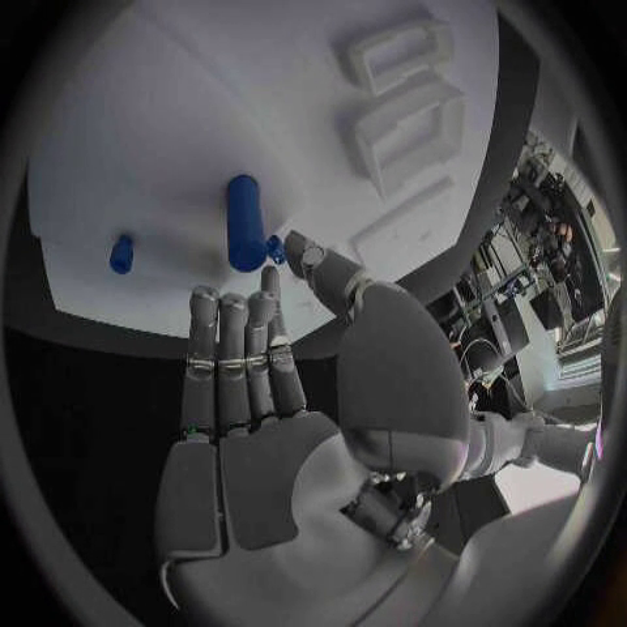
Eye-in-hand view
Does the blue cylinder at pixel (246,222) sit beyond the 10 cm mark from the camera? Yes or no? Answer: no
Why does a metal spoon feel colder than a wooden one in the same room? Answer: Metal conducts heat away from your hand faster than wood does.
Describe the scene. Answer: A grey robotic hand reaches toward a white table with a few blue objects and some pale rectangular frames on it. The view is through a round fisheye lens, with a cluttered room visible on the right.
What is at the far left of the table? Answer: A small blue peg-like object
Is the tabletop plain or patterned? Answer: Plain
